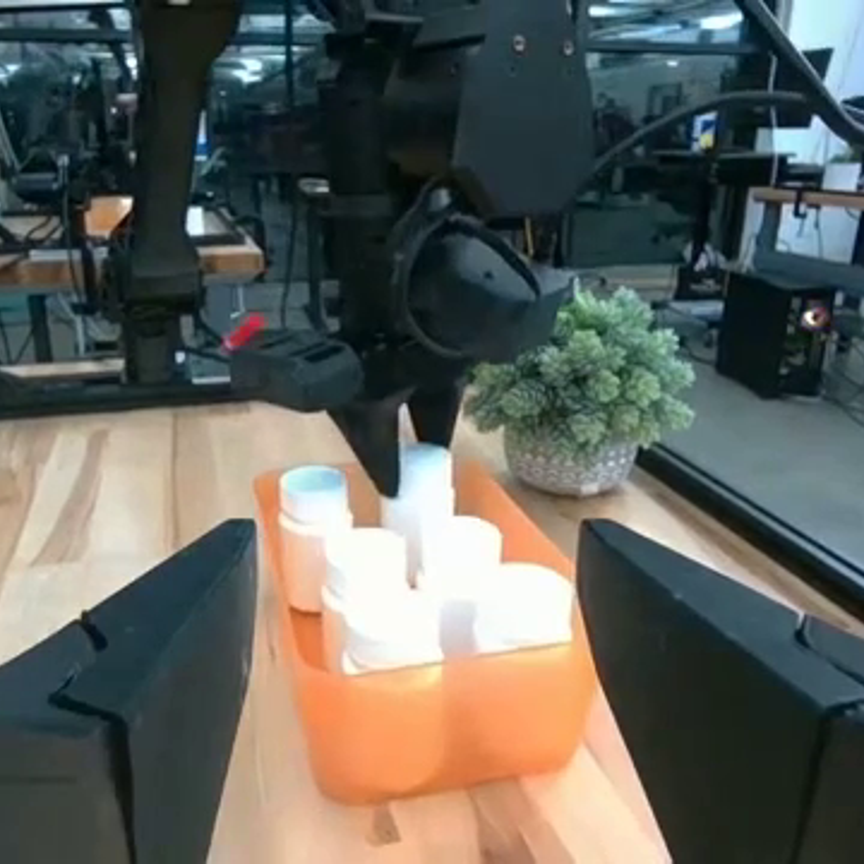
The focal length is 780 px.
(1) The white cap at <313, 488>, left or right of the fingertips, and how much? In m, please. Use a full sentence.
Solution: To be in line with the white cap at <313, 488>, the fingertips should slide 0.034 meters left.
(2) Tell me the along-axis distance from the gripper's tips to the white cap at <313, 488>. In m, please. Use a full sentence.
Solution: Projected onto the approach axis, the distance from the fingertips to the white cap at <313, 488> comes to 0.269 meters.
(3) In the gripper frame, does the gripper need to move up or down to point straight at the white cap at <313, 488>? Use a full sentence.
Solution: In the gripper frame, pointing straight at the white cap at <313, 488> requires the gripper to move down.
